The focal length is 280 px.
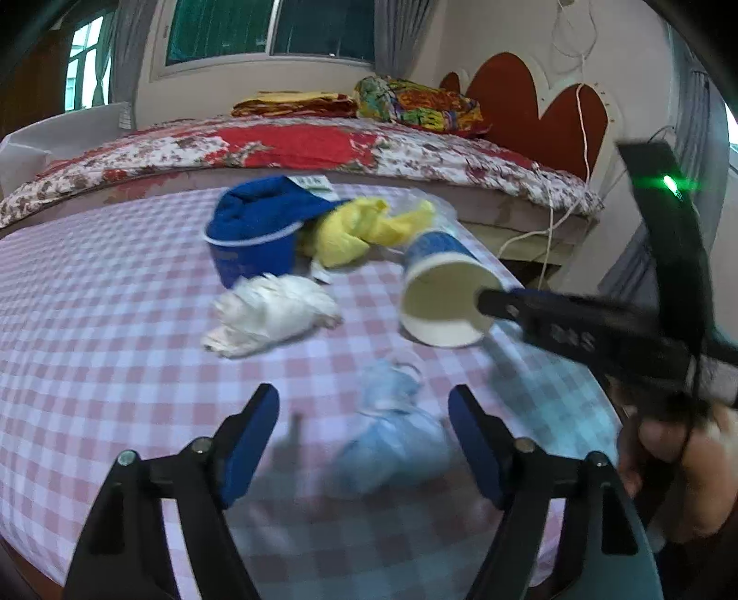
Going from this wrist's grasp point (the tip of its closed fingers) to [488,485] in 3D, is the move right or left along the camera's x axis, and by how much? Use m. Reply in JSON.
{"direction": "right", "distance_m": 0.039}

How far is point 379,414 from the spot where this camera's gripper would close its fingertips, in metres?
0.016

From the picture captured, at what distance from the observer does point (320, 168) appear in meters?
0.451

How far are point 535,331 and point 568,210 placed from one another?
79.2cm

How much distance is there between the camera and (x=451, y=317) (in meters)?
0.196

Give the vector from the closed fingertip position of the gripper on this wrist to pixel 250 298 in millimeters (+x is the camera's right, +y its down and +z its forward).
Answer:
(-63, -44, 23)

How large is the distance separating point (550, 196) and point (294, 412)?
0.794 metres

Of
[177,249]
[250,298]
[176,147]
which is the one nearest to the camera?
[250,298]

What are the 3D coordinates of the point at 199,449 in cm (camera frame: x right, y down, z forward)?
(-5.0, 4.2, 7.0)

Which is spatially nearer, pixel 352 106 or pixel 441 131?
pixel 352 106

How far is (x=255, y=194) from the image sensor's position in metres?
0.195

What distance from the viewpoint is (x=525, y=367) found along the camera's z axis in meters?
0.191

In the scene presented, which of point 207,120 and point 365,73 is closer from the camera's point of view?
point 207,120

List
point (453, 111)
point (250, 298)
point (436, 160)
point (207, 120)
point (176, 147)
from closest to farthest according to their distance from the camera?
1. point (250, 298)
2. point (176, 147)
3. point (436, 160)
4. point (207, 120)
5. point (453, 111)

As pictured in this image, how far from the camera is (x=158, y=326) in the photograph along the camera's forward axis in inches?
6.97

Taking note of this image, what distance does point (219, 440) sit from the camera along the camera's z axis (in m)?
0.077

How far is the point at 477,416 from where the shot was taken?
90 mm

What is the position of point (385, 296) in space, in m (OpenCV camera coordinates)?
(0.021, -0.015, 0.235)

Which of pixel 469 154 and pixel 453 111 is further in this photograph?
pixel 453 111

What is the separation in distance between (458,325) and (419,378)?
2.05 inches

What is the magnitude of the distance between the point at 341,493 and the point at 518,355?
167 mm

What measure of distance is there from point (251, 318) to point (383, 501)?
123 mm

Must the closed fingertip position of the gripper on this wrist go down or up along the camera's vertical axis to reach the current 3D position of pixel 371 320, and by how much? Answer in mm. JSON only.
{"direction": "up", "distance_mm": 30}

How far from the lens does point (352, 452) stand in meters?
0.118

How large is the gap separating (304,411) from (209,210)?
32.8 centimetres

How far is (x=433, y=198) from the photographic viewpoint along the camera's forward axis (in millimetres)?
280

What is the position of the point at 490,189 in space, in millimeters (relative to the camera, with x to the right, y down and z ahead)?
(292, -283, 543)
